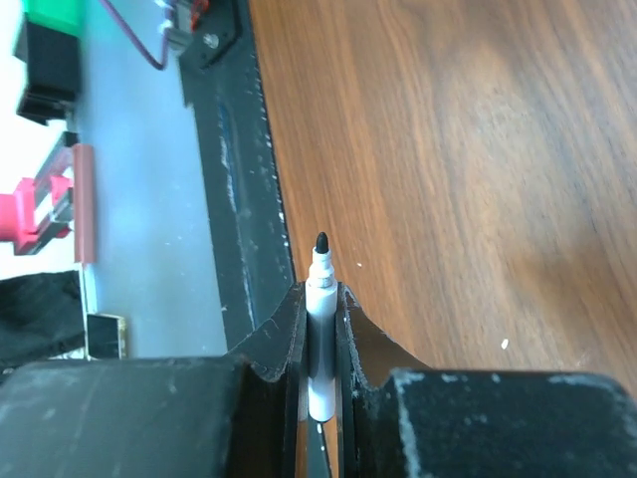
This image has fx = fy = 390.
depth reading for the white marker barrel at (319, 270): 12.5 centimeters
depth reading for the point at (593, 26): 18.8 centimeters
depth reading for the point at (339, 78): 29.9 centimeters
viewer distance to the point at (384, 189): 27.4 centimeters
